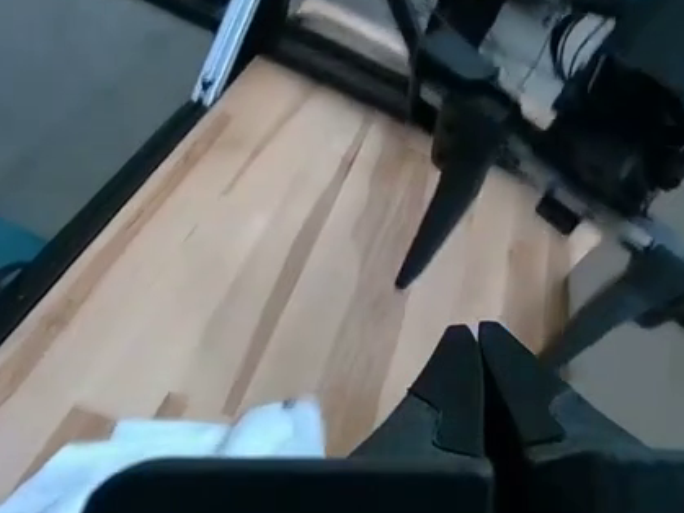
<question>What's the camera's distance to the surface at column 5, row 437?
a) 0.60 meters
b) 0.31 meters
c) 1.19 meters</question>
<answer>b) 0.31 meters</answer>
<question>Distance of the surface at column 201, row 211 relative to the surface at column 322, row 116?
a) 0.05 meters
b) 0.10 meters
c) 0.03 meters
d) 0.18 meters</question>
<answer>d) 0.18 meters</answer>
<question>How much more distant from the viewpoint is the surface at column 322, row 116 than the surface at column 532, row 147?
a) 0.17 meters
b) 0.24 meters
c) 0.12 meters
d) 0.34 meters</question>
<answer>d) 0.34 meters</answer>
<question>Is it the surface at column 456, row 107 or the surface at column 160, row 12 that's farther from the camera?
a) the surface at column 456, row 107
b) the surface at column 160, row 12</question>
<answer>b) the surface at column 160, row 12</answer>
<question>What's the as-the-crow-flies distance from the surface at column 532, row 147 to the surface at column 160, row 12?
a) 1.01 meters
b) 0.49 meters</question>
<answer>b) 0.49 meters</answer>
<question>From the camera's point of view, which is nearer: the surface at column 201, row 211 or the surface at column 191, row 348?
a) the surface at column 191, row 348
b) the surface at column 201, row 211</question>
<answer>a) the surface at column 191, row 348</answer>
